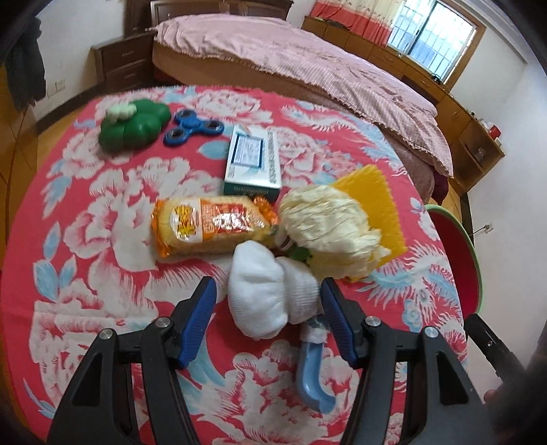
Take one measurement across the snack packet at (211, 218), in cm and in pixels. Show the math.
Real span ≈ 4.2 cm
Edges: (210, 197), (215, 254)
Apparent span = sqrt((215 - 210)^2 + (254 - 197)^2) = 57 px
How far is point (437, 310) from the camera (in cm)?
17.3
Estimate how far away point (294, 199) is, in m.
0.126
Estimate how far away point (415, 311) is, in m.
0.167
